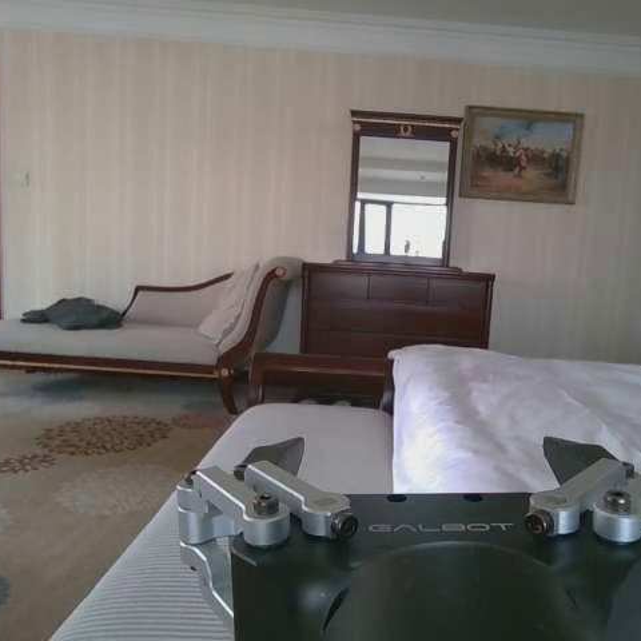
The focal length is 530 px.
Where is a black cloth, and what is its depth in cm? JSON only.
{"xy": [78, 313], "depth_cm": 304.7}
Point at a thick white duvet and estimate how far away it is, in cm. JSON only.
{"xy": [476, 410], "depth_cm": 107.9}
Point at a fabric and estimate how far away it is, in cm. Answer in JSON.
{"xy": [148, 600], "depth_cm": 68.1}
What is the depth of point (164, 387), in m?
3.304
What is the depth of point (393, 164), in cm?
344.0
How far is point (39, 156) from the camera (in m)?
3.405
